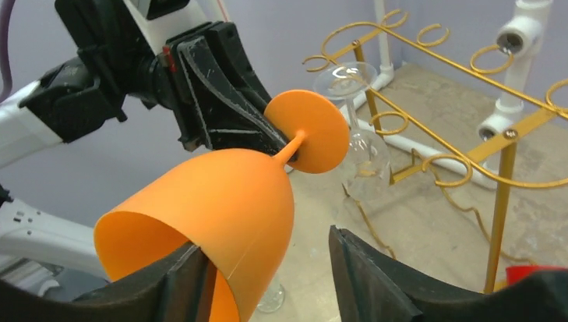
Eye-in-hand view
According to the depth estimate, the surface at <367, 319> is 89mm from the camera.
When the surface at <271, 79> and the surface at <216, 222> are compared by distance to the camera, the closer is the surface at <216, 222>.
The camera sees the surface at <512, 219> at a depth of 547mm.
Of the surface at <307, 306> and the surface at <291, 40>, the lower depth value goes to the surface at <307, 306>.
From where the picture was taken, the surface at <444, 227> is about 574mm away.
